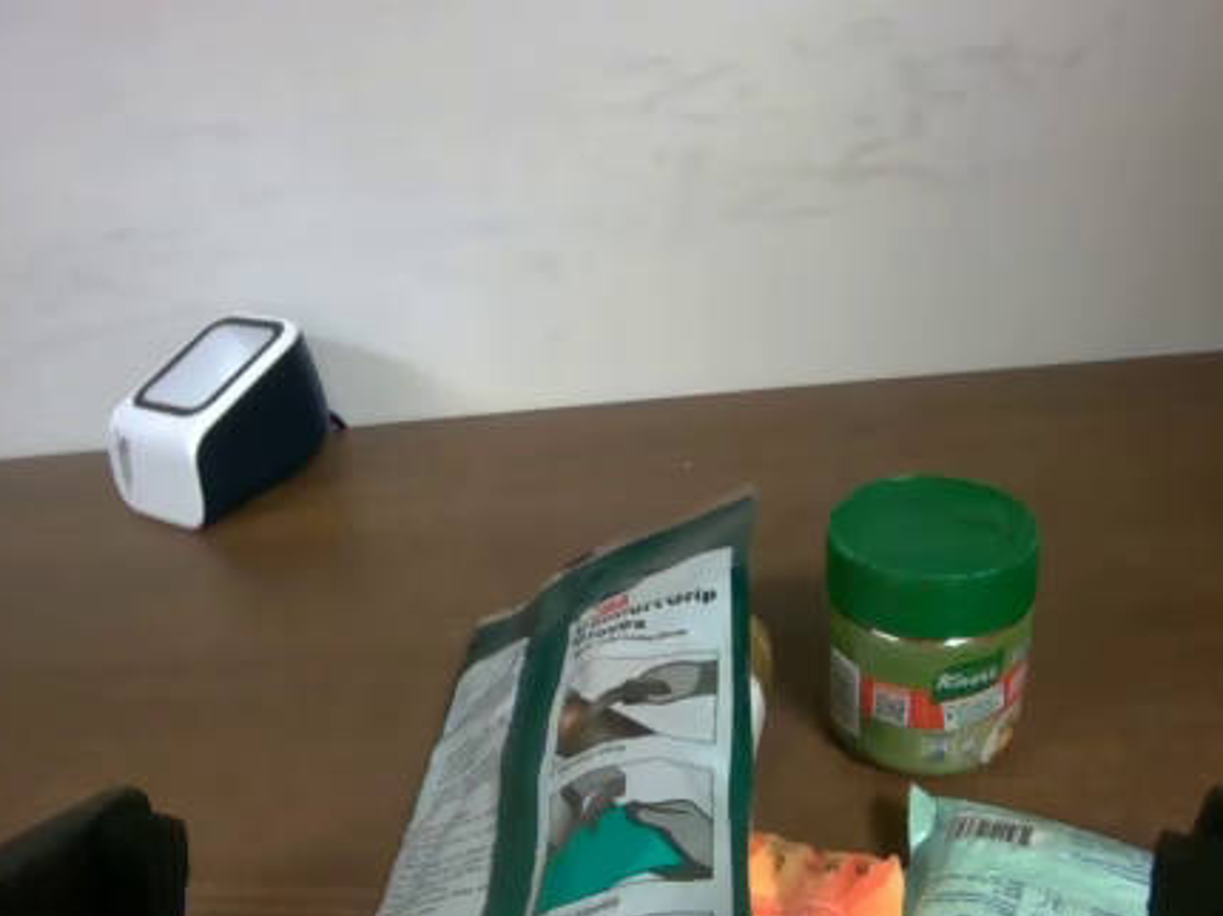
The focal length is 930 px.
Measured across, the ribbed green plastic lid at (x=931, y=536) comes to 61 millimetres.
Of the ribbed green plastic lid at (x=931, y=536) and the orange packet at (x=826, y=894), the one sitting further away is the ribbed green plastic lid.
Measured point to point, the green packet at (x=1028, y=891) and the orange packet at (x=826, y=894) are 50 millimetres apart.
